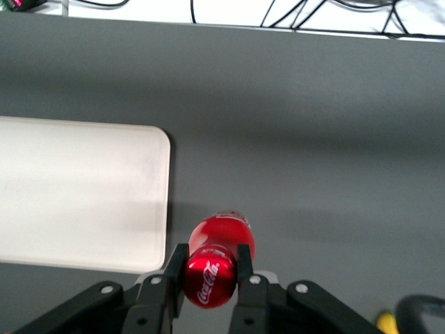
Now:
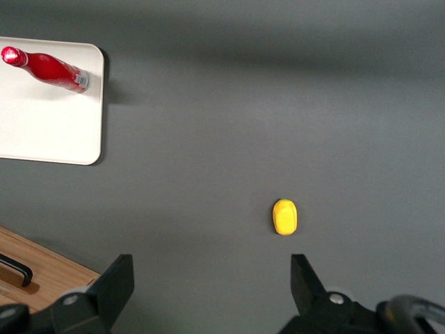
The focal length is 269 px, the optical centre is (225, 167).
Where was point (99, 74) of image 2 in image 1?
[164, 164]
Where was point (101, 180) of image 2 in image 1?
hidden
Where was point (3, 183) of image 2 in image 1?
[42, 295]
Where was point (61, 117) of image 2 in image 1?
[116, 216]
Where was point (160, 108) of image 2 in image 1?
[240, 206]
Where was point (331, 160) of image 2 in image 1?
out of view
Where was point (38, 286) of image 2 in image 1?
out of view
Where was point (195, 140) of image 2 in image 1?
[284, 243]
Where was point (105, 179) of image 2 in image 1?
hidden
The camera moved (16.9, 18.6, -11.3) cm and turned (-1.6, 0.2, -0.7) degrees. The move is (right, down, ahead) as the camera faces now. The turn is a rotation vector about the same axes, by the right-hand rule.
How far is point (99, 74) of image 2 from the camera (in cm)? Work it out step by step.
In image 1: (164, 164)
Lens distortion: small
Without the rotation = (164, 164) rotated by (1.6, -0.2, 0.7) degrees = (163, 156)
Disparity in y = 156 - 74 = 82 px
Pixels from centre = 156 - 167 = -11 px
Depth = (focal length * move down - pixels from centre * move ahead) / disparity = (269 * 18.6 - (-11) * (-11.3)) / 82 = (5003.4 - 124.3) / 82 = 4879.1 / 82 = 59.5 cm
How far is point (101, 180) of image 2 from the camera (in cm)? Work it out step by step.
In image 1: hidden, so can't triangulate
Depth by eye: about 61.2 cm
